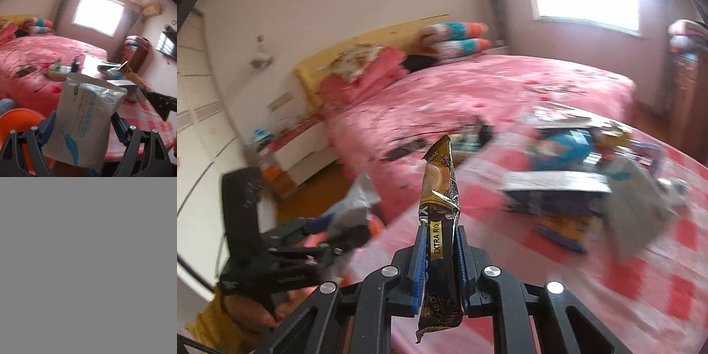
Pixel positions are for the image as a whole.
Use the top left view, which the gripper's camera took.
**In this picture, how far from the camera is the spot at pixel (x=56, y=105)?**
About 29.1 cm

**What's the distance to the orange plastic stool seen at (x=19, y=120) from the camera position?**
About 20.0 cm

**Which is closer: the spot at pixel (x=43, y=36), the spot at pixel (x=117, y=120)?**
The spot at pixel (x=117, y=120)

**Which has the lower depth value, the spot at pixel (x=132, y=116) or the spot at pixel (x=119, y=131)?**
The spot at pixel (x=119, y=131)

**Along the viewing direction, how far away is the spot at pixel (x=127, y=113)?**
About 24.0 cm

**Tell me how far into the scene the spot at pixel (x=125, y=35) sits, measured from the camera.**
About 206.4 cm

